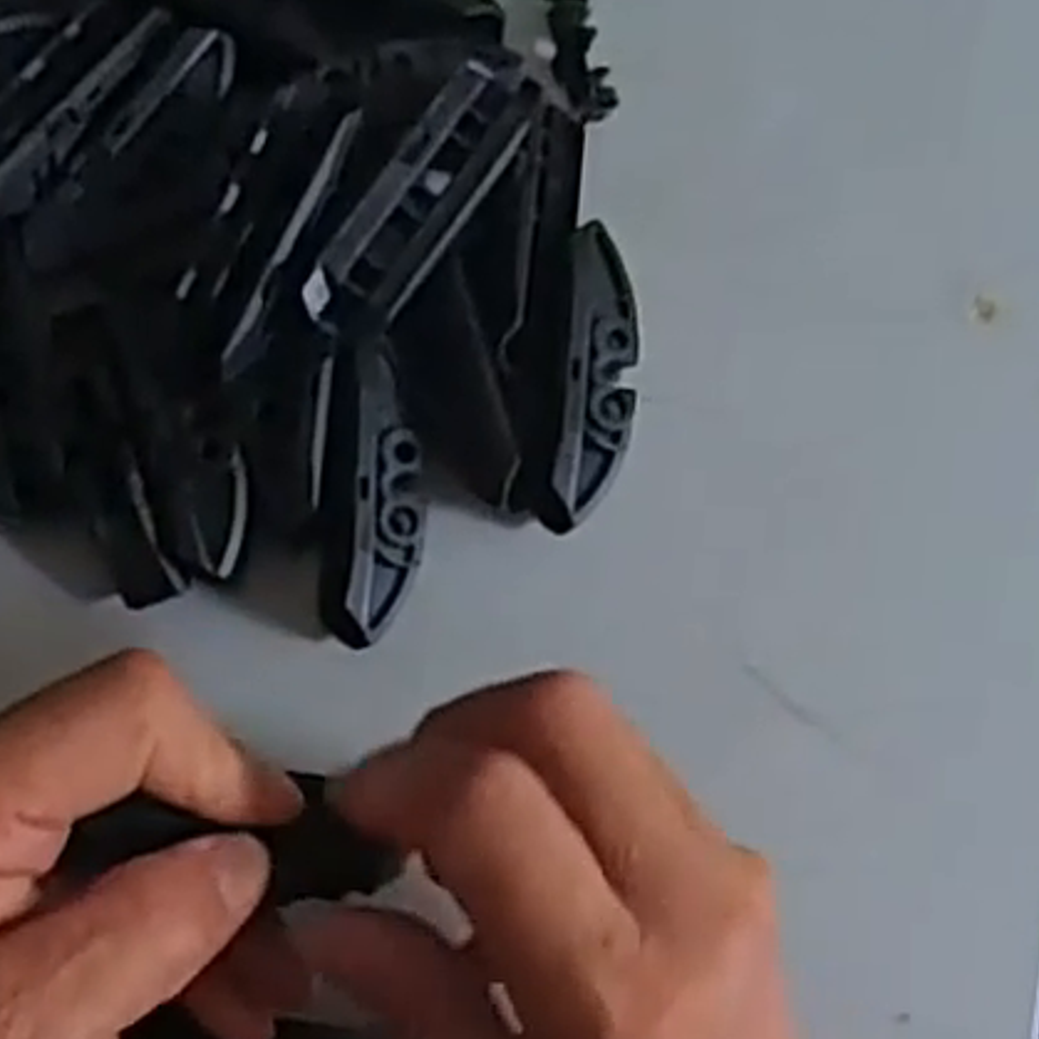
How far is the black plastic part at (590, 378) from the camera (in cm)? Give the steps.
Edge pixels: (602, 223), (561, 534)
True span ≈ 7.3 cm
Apparent span = √((602 - 561)² + (534 - 223)²) = 314 px
Focal length ≈ 1550 px
Distance from the camera = focal length · true span / apparent span = 1550 · 7.3 / 314 = 36.0 cm
